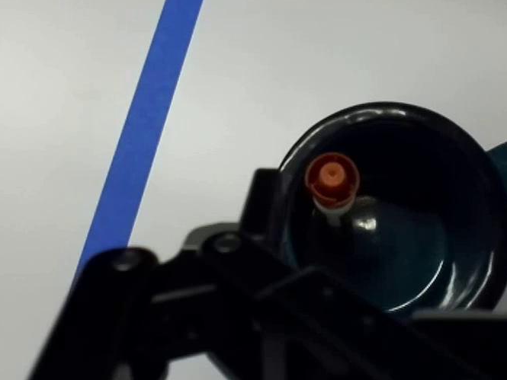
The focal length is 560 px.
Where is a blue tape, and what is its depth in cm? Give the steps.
Position in the image: (126, 180)
Endpoints: (132, 98), (168, 110)
Apparent span = sqrt((168 - 132)**2 + (110 - 98)**2) = 38 px
True span ~ 2.4 cm
Distance = focal length * true span / apparent span = 560 * 2.4 / 38 = 35.4 cm
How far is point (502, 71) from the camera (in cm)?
34.8
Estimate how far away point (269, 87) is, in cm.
34.4
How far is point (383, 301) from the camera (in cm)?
29.6
